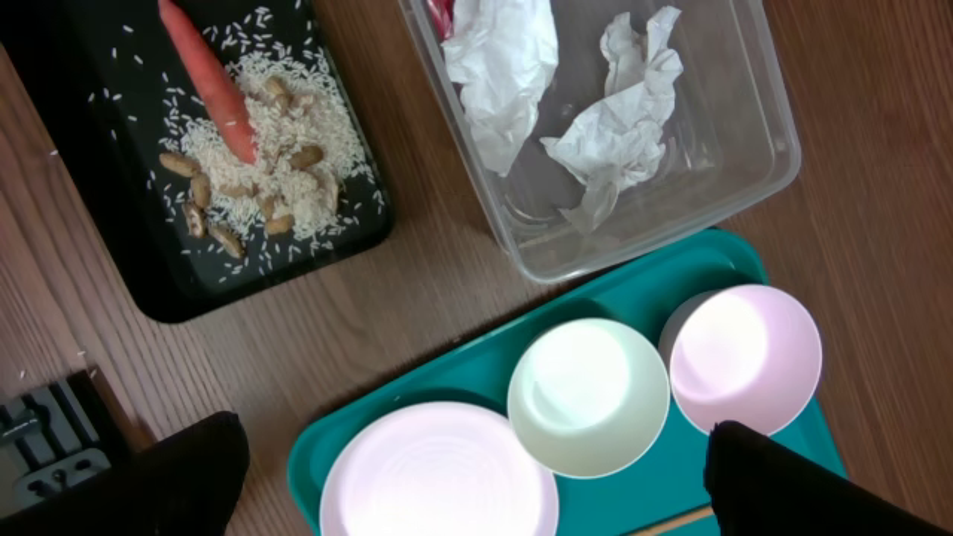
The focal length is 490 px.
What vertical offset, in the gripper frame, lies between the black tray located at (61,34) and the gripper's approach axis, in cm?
Up by 7.2 cm
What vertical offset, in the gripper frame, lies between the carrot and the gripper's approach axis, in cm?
Up by 3.4 cm
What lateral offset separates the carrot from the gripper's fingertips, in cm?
Left by 17.1 cm
